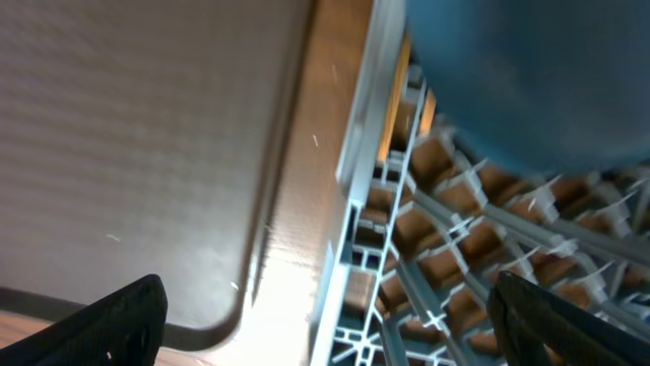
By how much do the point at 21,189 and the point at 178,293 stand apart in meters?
0.156

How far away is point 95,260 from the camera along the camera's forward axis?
27.9 cm

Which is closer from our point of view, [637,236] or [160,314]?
[160,314]

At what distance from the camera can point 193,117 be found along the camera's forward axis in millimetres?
260

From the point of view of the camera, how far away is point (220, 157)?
0.864ft

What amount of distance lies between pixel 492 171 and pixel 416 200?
6.1 centimetres

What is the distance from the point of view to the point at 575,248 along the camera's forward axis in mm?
244

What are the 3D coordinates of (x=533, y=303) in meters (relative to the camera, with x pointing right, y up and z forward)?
(0.048, -0.028, 0.074)

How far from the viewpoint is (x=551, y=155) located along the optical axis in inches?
6.69

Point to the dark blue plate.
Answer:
(528,70)

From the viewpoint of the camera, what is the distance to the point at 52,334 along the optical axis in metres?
0.061

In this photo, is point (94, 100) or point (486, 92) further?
point (94, 100)

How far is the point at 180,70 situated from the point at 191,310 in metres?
0.199

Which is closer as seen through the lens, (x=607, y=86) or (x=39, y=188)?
(x=607, y=86)

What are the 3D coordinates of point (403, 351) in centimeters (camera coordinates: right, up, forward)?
(6.3, -13.1, 25.2)

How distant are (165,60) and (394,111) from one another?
18.1 cm

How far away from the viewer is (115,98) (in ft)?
0.857

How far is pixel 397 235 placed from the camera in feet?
0.852
